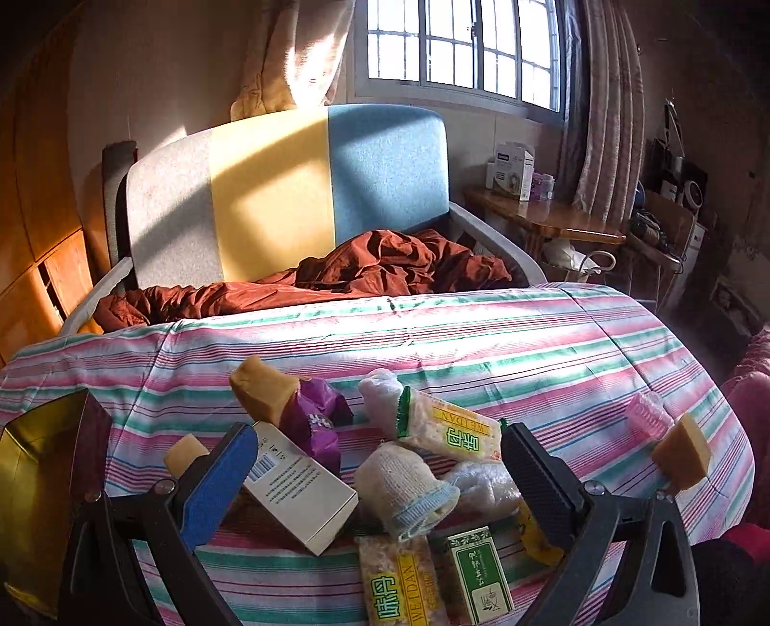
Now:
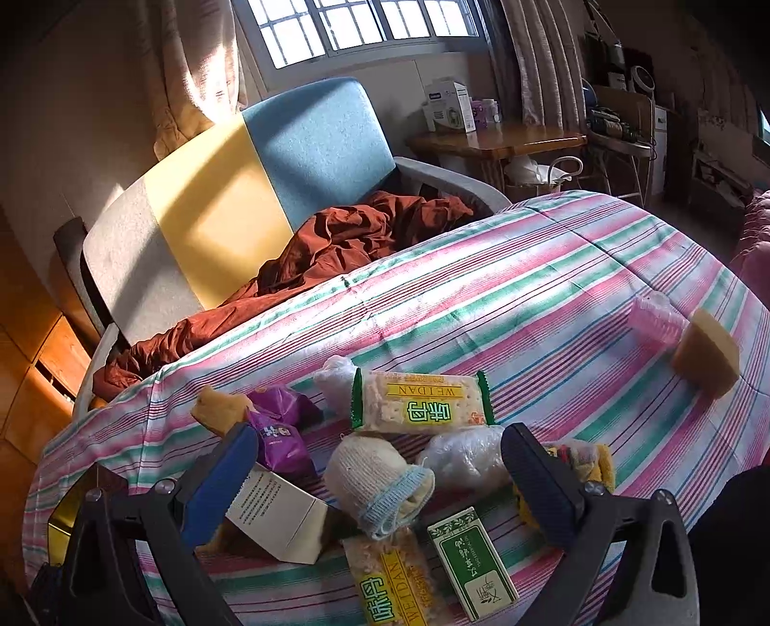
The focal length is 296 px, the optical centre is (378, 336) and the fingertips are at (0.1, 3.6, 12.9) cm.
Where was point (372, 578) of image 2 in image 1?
[385, 576]
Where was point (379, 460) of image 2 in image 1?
[418, 470]
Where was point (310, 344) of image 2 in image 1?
[349, 350]
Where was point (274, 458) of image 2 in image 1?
[316, 446]
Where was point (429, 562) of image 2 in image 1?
[437, 570]
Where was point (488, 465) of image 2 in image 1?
[502, 495]
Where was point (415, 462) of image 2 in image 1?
[443, 479]
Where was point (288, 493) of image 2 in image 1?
[327, 481]
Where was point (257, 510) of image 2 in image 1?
[288, 491]
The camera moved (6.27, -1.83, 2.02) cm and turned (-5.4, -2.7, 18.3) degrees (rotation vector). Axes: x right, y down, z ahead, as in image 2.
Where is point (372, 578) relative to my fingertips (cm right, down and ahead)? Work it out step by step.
Match in image 1: (385, 576)
Lens distortion: too large to triangulate
Depth by eye ≈ 14.1 cm
Right of the camera ≈ -0.4 cm
Down from the camera ≈ 15.3 cm
From the fingertips = (right, down, depth) - fingertips = (-0.4, 15.3, 14.1) - (0.1, 3.6, 12.9) = (-0.5, 11.7, 1.2) cm
Would the fingertips close on that exact spot? no
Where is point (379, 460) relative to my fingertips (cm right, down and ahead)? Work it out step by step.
Match in image 1: (418, 470)
Lens distortion: too large to triangulate
Depth by eye ≈ 18.0 cm
Right of the camera ≈ 0.1 cm
Down from the camera ≈ 8.0 cm
From the fingertips = (right, down, depth) - fingertips = (0.1, 8.0, 18.0) - (0.1, 3.6, 12.9) = (0.0, 4.4, 5.1) cm
Would the fingertips close on that exact spot? no
